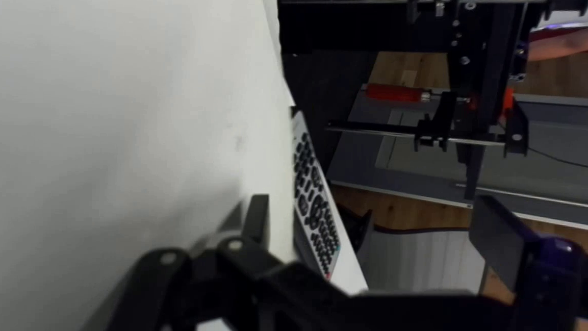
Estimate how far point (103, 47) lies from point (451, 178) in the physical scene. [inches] Looks like 93.5 inches.
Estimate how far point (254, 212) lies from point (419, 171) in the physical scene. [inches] Looks like 91.7 inches.
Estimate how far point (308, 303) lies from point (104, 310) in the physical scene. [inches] Looks like 2.2 inches.
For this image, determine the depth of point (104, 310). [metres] About 0.100 metres from the camera.
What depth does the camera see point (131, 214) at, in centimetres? Point (131, 214) sits about 10.6 centimetres away.
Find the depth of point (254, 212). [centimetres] Maybe 14.0 centimetres.
